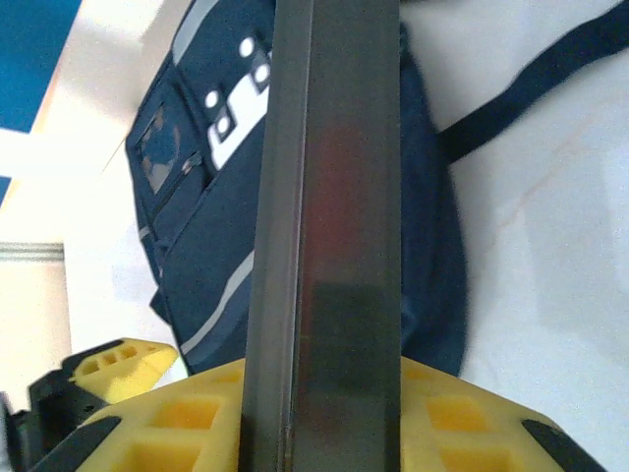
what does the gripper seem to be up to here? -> moving a long dark object over a bag, maybe to pack it
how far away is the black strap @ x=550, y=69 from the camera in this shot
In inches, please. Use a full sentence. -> The black strap @ x=550, y=69 lies at roughly 8.7 inches from the camera.
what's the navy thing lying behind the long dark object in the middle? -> a navy bag
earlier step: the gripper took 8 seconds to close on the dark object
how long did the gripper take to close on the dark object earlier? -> it took 8 seconds to close on it.
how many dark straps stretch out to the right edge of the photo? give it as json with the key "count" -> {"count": 1}
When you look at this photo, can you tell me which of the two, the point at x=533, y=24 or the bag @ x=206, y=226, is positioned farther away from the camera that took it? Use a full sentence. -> For the point at x=533, y=24 versus the bag @ x=206, y=226, the deeper object is the bag @ x=206, y=226.
